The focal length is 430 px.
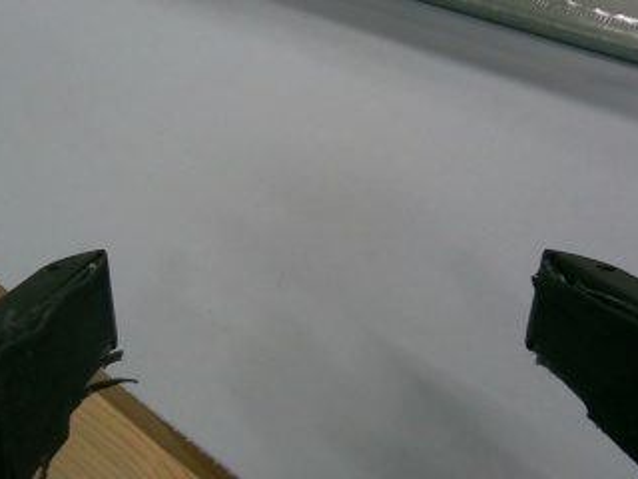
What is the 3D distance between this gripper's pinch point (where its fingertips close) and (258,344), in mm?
35

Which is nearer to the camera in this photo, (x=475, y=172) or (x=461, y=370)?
(x=461, y=370)

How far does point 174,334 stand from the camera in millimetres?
131

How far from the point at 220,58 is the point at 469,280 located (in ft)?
0.520

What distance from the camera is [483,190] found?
6.62 inches

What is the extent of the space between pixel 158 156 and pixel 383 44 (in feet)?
0.417

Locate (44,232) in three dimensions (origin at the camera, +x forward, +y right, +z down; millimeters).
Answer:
(151, -101, -3)

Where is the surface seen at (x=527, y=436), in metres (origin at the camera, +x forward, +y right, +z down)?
(0.120, 0.055, 0.053)

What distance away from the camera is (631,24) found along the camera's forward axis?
22.9 centimetres

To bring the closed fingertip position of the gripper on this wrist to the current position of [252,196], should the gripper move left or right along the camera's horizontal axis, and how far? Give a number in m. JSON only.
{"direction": "left", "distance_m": 0.025}

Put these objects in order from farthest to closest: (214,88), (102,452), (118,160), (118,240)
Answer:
(214,88) → (118,160) → (118,240) → (102,452)

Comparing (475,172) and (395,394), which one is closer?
(395,394)

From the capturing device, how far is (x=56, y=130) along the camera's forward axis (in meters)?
0.183

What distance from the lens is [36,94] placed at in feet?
0.651

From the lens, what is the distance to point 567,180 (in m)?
0.172

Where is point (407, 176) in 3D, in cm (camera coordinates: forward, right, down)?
(17.1, 3.4, -2.4)

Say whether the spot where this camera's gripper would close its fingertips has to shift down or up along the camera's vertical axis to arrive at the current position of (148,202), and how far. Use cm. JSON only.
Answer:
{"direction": "up", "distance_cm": 2.3}

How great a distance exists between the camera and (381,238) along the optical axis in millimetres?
155

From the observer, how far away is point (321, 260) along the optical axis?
149mm

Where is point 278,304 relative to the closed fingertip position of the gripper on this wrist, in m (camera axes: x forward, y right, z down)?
(0.026, -0.012, 0.012)

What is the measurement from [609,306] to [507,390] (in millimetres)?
63

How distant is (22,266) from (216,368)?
0.080 meters

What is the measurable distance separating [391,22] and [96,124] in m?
0.159

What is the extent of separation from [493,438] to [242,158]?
12.8 centimetres

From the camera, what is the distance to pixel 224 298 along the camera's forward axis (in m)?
0.139

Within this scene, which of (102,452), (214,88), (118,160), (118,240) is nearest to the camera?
(102,452)

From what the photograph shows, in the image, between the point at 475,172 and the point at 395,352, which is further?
the point at 475,172
